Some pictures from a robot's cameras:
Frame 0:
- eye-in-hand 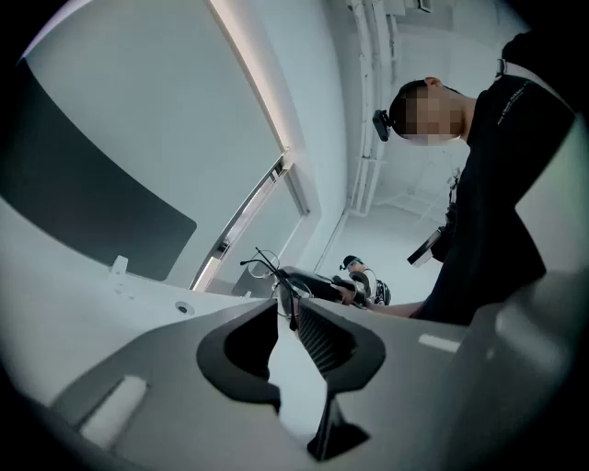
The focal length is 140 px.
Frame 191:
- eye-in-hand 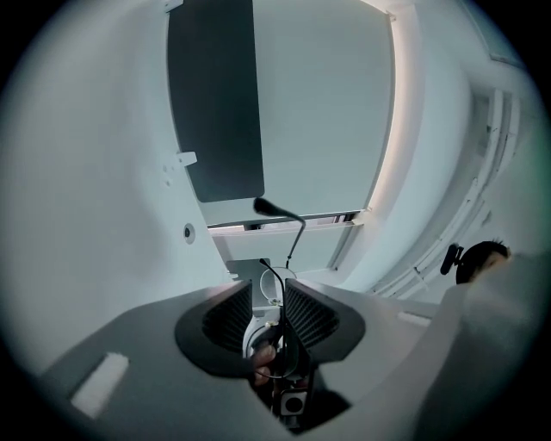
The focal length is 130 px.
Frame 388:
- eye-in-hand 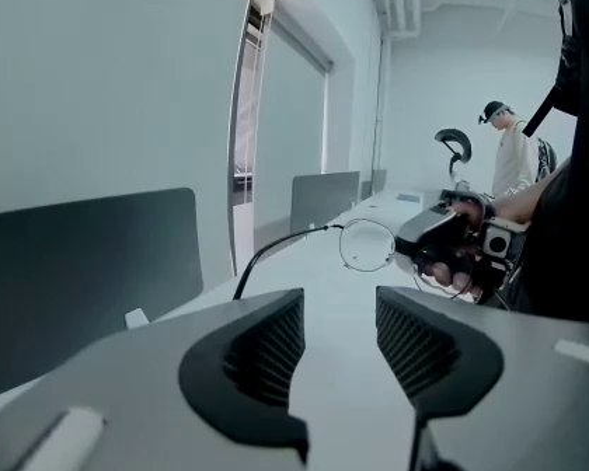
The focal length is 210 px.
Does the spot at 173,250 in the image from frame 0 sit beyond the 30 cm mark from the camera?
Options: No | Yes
Yes

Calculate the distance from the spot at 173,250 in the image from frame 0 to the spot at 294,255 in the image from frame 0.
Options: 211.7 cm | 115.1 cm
115.1 cm

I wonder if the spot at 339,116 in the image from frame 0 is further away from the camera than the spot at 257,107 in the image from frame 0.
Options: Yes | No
Yes

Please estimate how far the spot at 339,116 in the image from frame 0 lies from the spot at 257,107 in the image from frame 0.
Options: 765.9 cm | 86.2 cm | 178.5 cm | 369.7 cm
86.2 cm

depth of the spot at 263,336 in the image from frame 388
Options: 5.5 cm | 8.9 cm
8.9 cm

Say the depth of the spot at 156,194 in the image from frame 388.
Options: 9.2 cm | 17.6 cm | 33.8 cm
33.8 cm

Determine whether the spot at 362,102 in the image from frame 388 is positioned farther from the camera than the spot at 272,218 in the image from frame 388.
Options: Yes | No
Yes

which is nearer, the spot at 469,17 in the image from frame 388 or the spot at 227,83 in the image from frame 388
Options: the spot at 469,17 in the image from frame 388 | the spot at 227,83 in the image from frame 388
the spot at 227,83 in the image from frame 388

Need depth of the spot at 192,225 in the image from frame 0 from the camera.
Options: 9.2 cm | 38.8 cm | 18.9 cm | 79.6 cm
38.8 cm

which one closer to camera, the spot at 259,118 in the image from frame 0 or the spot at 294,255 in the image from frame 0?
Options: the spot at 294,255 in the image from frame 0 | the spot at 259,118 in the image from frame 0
the spot at 259,118 in the image from frame 0

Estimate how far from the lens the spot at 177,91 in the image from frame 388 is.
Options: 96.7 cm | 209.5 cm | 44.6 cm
44.6 cm

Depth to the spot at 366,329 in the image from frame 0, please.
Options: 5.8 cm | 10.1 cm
5.8 cm

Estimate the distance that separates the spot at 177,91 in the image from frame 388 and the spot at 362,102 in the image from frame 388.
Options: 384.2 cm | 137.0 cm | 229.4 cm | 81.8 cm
137.0 cm

